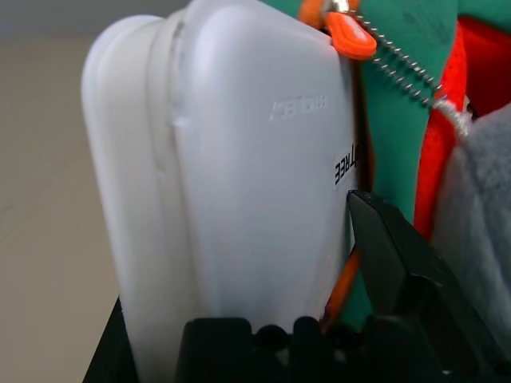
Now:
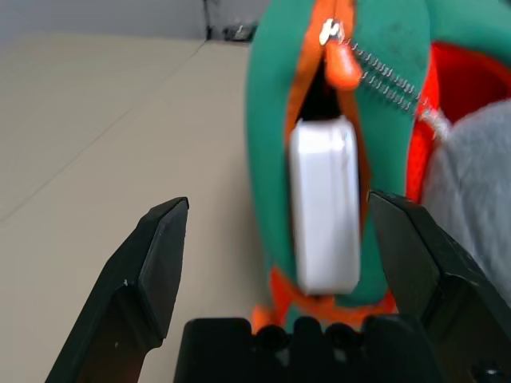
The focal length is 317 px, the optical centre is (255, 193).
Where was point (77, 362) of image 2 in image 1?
on the gripper
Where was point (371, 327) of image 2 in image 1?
on the gripper
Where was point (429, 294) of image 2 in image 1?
on the gripper
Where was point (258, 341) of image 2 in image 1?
on the gripper
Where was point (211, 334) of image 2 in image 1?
on the gripper
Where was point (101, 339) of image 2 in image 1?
on the gripper
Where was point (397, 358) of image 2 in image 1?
on the gripper
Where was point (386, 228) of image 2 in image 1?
on the gripper
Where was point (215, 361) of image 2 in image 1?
on the gripper
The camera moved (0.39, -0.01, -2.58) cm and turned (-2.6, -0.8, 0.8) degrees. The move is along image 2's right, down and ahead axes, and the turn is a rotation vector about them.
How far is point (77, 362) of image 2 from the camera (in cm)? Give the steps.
Same point in image 1: it moves with the camera, so can't triangulate
Depth ≈ 6.0 cm
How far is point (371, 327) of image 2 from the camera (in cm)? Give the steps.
Same point in image 1: it moves with the camera, so can't triangulate
Depth ≈ 6.3 cm
